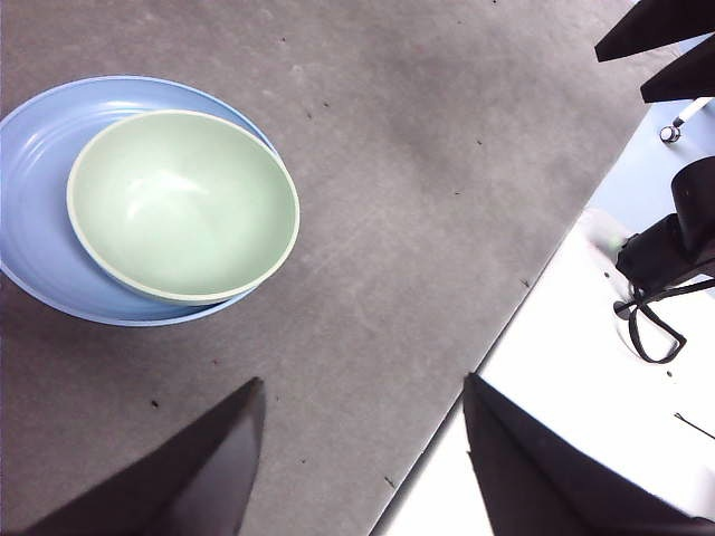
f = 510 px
<question>I need to point straight at the plate at pixel <46, 133>. How much left/right, how much up/down?</question>
<answer>left 20.7 centimetres, up 3.8 centimetres</answer>
<question>Which way must you shift to be aligned with the green bowl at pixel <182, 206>: left or right?</question>
<answer>left</answer>
<question>What is the remaining forward travel for the fingers to reach the plate at pixel <46, 133>?</question>
<answer>23.3 centimetres</answer>
<question>How far back from the lens is the green bowl?</question>
<answer>36.8 centimetres</answer>
